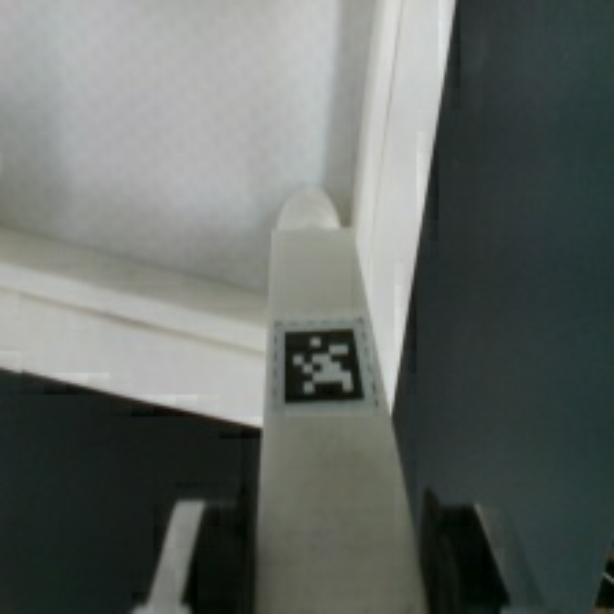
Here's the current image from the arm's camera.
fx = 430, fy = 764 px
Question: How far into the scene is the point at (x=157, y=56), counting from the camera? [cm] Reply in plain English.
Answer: The distance from the camera to the point at (x=157, y=56) is 20.1 centimeters.

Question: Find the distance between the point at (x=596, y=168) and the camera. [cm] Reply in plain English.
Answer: The point at (x=596, y=168) sits 22.2 centimeters from the camera.

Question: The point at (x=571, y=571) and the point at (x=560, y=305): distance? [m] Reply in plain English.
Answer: The point at (x=571, y=571) and the point at (x=560, y=305) are 0.105 meters apart.

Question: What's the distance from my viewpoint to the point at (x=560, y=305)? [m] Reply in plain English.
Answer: Along the camera's viewing axis, the point at (x=560, y=305) is 0.237 meters out.

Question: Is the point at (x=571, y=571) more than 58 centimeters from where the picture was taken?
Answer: No

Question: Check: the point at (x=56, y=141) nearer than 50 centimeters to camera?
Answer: Yes

